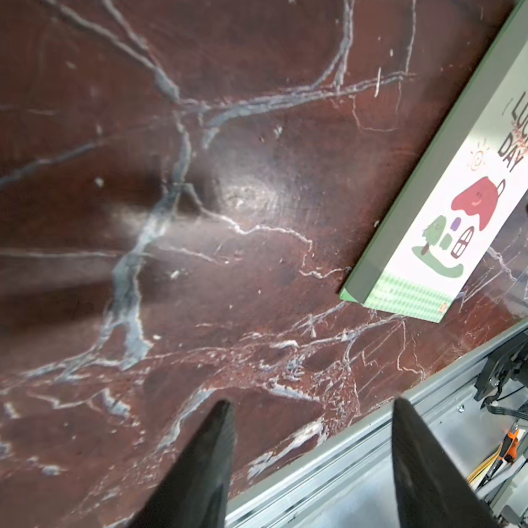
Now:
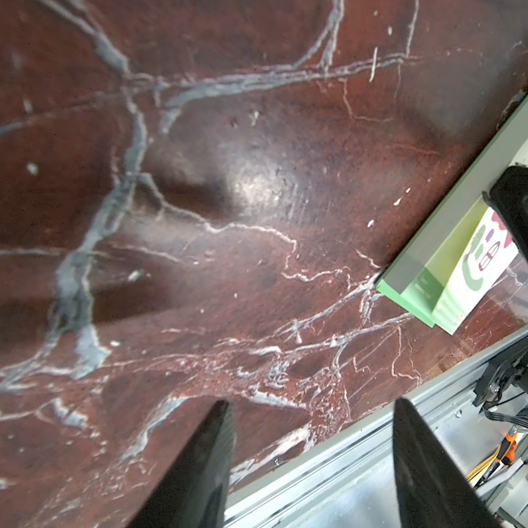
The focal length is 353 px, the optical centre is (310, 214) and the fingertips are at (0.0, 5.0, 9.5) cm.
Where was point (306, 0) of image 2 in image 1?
[321, 31]
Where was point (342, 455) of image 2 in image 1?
[352, 450]
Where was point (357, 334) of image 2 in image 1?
[365, 328]
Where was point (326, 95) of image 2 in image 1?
[338, 110]
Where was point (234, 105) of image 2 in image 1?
[262, 122]
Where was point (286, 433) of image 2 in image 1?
[301, 426]
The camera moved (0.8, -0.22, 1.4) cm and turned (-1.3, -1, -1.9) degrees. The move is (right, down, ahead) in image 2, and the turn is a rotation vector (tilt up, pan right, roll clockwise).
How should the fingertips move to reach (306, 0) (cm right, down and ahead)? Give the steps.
In image 1: (321, 31)
Lens distortion: small
With the camera's turn undone = (321, 31) rotated by (1.3, 1, 1.9) degrees = (334, 21)
Parallax in x = 334 - 306 = 28 px
Pixels from centre = 334 - 310 = 24 px
Depth = (focal length * move right - pixels from centre * move ahead) / parallax = (353 * 0.8 - 24 * 1.4) / 28 = (282.4 - 33.6) / 28 = 248.8 / 28 = 8.9 cm
Right of the camera: about -0.1 cm
Down from the camera: about -5.1 cm
From the fingertips = (right, down, depth) - fingertips = (-0.1, -5.1, 8.9) - (0.0, 5.0, 9.5) = (-0.1, -10.1, -0.6) cm
If I closed now, would that point be between the fingertips? no
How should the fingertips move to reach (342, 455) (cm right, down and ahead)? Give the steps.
In image 1: (352, 450)
Lens distortion: small
With the camera's turn undone = (352, 450) rotated by (1.3, 1, 1.9) degrees = (350, 440)
Parallax in y = 440 - 455 = -15 px
Pixels from centre = 440 - 214 = 226 px
Depth = (focal length * move down - pixels from centre * move ahead) / parallax = (353 * (-0.22) - 226 * 1.4) / (-15) = (-77.66 - 316.4) / (-15) = -394.06 / (-15) = 26.3 cm
Right of the camera: about 2.4 cm
Down from the camera: about 16.9 cm
From the fingertips = (right, down, depth) - fingertips = (2.4, 16.9, 26.3) - (0.0, 5.0, 9.5) = (2.4, 11.9, 16.8) cm
If I closed now, would that point be between the fingertips? no
